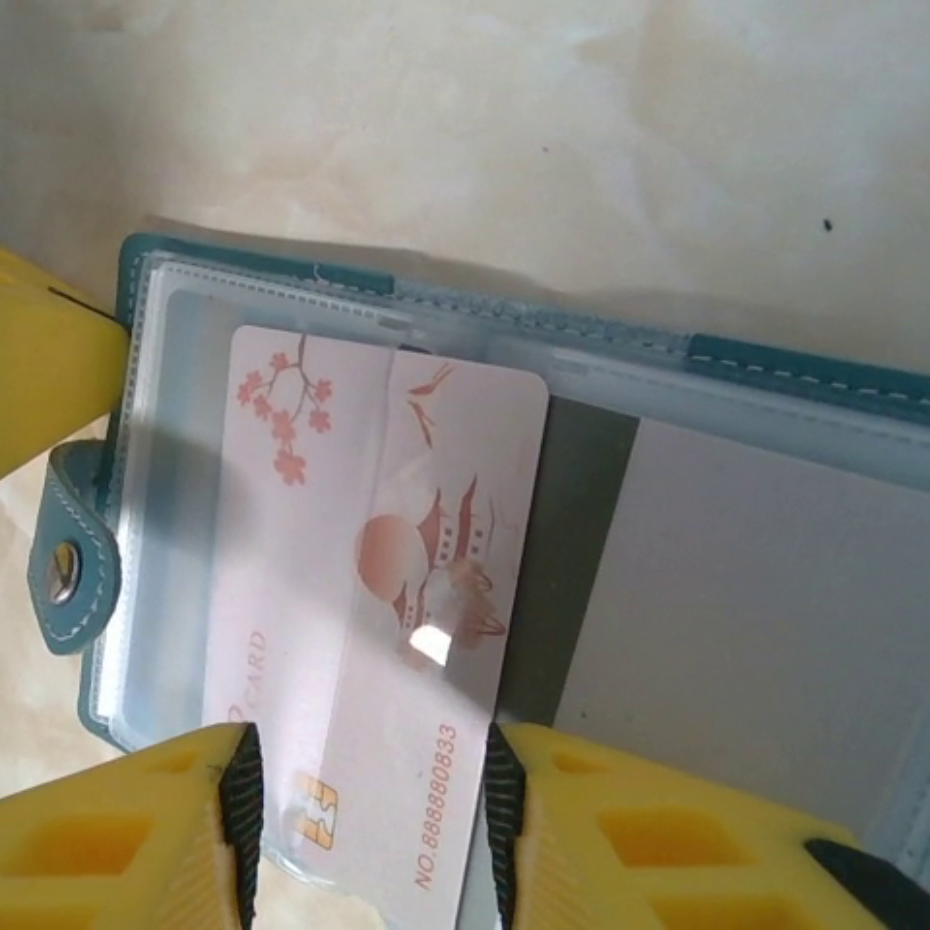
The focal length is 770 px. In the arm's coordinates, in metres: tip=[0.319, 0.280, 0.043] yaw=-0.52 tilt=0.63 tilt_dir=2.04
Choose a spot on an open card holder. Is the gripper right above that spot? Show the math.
Open card holder: pixel (836, 371)
Spot straight below the gripper: (458, 692)
Gap right in the picture ≈ 0.046 m
Gap up in the picture ≈ 0.048 m
Picture right, in the arm's axes = (cos(yaw), sin(yaw)) = (cos(-0.52), sin(-0.52)) = (0.868, -0.497)
Picture up, in the arm's axes = (-sin(yaw), cos(yaw)) = (0.497, 0.868)
Move = gap right * picture right + gap up * picture up = 0.046 * (0.868, -0.497) + 0.048 * (0.497, 0.868) = (0.064, 0.019) m
Goal = tip + move = (0.319, 0.280) + (0.064, 0.019) = (0.383, 0.299) m
Distance to move = sqrt(0.064^2 + 0.019^2) = 0.067 m
Lined up (within 0.02 m)? 0.067 >= 0.02, so no
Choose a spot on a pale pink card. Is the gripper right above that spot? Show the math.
Pale pink card: pixel (371, 584)
Spot straight below the gripper: (458, 692)
Gap right in the picture ≈ -0.015 m
Gap up in the picture ≈ 0.016 m
Picture right, in the arm's axes = (cos(yaw), sin(yaw)) = (cos(-0.52), sin(-0.52)) = (0.868, -0.497)
Picture up, in the arm's axes = (-sin(yaw), cos(yaw)) = (0.497, 0.868)
Move = gap right * picture right + gap up * picture up = -0.015 * (0.868, -0.497) + 0.016 * (0.497, 0.868) = (-0.005, 0.021) m
Goal = tip + move = (0.319, 0.280) + (-0.005, 0.021) = (0.314, 0.301) m
Distance to move = sqrt((-0.005)^2 + 0.021^2) = 0.022 m
Lined up (within 0.02 m)? 0.022 >= 0.02, so no
